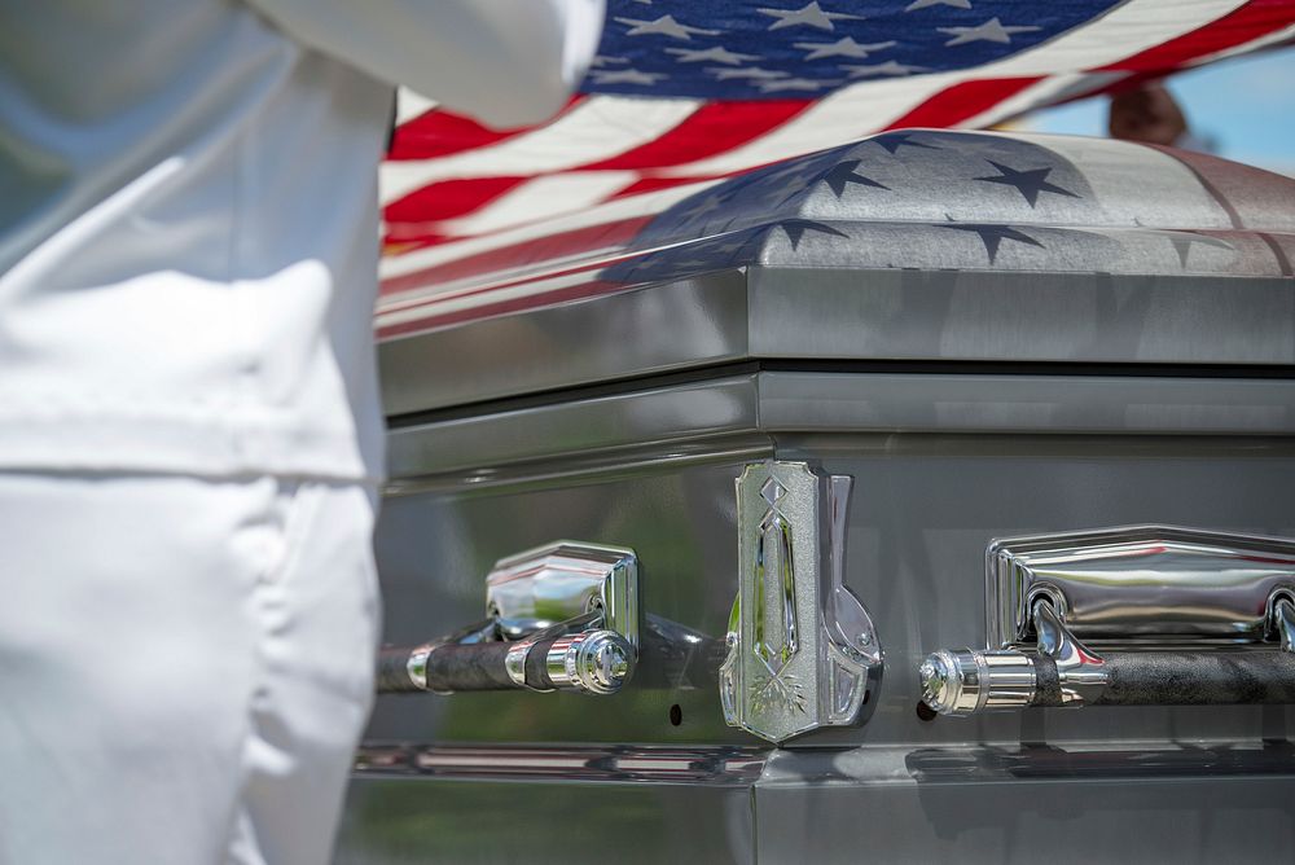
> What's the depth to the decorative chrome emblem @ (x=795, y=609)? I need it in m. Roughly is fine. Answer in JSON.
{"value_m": 1.87}
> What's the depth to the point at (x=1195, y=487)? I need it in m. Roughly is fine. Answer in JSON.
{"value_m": 1.97}
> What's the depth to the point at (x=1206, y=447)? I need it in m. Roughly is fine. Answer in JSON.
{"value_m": 1.97}
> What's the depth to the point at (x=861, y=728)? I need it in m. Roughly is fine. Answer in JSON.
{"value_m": 1.89}
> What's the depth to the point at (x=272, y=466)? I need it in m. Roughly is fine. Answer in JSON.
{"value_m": 1.54}
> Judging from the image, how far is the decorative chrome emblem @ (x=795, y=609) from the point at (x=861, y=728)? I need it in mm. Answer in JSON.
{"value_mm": 107}
